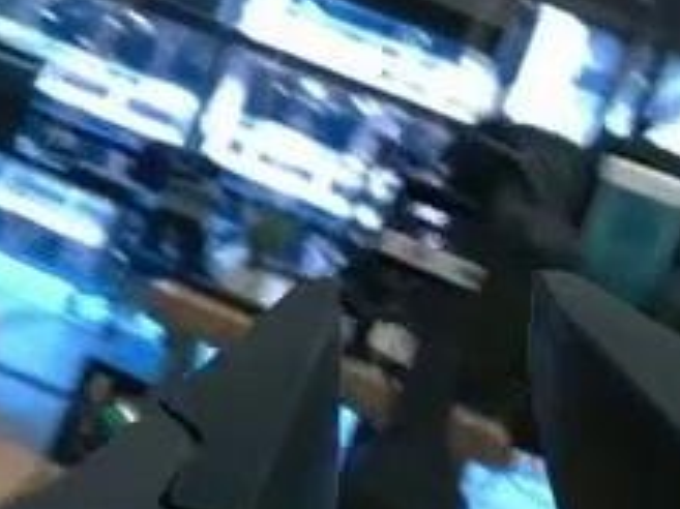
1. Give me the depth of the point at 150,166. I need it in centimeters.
about 424.6 cm
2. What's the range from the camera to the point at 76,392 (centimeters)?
about 274.0 cm
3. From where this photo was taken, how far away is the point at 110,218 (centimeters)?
about 423.2 cm
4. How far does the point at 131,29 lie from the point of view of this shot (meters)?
about 4.351 m
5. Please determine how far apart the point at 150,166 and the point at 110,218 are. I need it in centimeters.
about 27.7 cm
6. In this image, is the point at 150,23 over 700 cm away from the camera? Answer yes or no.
no
